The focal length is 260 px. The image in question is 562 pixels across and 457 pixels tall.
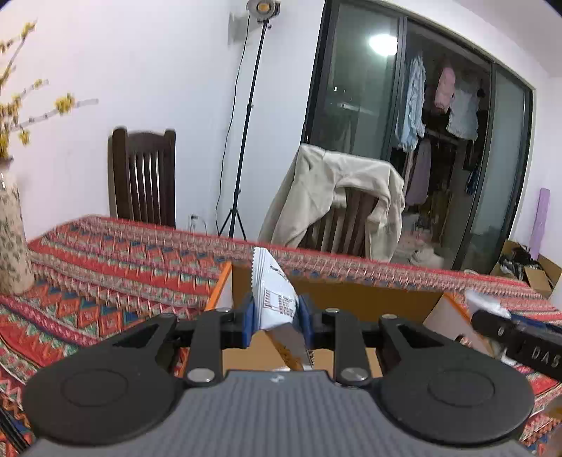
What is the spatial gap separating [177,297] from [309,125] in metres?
1.693

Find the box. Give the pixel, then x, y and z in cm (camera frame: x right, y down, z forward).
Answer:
(365, 299), at (12.1, 9.1, 34.4)

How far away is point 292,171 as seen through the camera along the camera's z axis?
1.099 meters

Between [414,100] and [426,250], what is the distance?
1677 millimetres

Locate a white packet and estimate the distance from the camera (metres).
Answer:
(274,294), 0.138 metres

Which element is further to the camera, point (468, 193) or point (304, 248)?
point (468, 193)

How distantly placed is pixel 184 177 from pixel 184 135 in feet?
0.698

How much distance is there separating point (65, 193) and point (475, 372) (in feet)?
2.323

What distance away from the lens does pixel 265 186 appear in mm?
1779

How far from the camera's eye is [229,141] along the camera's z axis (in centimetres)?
159.8

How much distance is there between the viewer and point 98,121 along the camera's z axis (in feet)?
1.715

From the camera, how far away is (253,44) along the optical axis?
54.98 inches

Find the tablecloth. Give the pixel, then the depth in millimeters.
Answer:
[116,260], 400 millimeters

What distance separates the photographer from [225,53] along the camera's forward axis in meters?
1.340

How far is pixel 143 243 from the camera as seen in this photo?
0.482 m

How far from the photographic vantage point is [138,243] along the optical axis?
1.579ft

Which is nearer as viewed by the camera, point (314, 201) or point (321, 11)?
point (314, 201)

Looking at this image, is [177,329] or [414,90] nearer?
[177,329]

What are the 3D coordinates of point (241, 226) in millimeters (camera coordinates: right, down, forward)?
(-261, -51, 1822)

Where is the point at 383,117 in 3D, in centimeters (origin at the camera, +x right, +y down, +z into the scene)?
(80.9, -90.5, 177.7)
